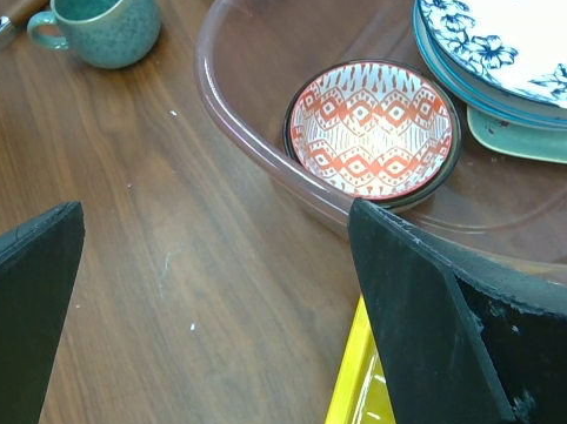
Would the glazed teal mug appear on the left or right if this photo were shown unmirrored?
left

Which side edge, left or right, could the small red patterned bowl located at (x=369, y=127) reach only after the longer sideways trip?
left

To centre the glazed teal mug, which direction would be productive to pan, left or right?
left

